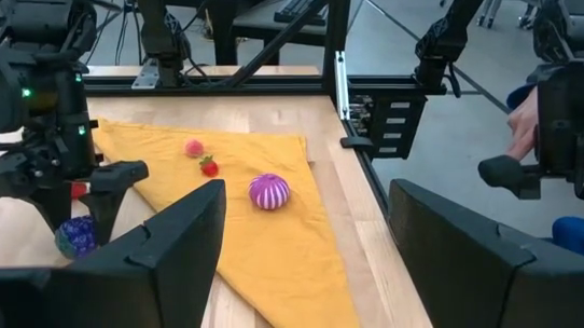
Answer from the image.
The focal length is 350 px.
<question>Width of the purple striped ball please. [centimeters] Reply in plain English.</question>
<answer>The physical width of the purple striped ball comes out to 5.5 cm.</answer>
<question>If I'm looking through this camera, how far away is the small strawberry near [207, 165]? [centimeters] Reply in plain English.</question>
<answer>The picture puts the small strawberry near [207, 165] at a depth of 54.5 cm.</answer>
